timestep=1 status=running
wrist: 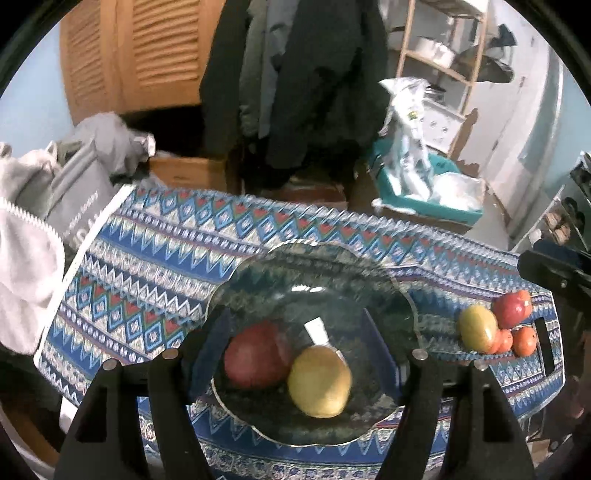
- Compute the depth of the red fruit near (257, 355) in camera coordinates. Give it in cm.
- Around 19.3 cm
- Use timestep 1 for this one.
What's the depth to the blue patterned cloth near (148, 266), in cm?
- Around 29.3 cm
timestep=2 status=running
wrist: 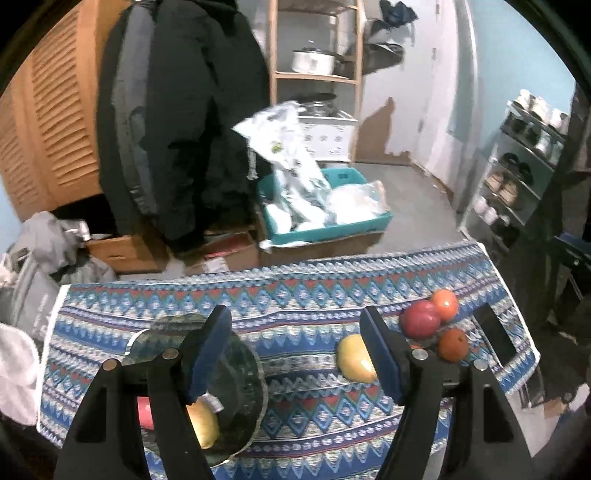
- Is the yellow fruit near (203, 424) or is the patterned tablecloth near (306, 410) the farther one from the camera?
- The patterned tablecloth
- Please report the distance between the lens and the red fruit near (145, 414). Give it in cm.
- Around 19.5 cm
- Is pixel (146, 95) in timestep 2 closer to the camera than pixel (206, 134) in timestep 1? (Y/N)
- Y
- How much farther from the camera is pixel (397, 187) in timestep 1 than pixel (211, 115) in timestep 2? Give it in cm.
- 9.7 cm
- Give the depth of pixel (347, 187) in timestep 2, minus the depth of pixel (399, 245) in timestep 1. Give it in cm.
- 24.2 cm
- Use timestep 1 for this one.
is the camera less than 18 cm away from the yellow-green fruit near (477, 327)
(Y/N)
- N
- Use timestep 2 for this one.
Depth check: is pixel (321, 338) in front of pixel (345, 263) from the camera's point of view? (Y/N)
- Y
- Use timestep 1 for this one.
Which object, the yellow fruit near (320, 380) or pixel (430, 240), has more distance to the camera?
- Pixel (430, 240)
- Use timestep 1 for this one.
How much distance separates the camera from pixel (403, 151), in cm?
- Around 48.9 cm
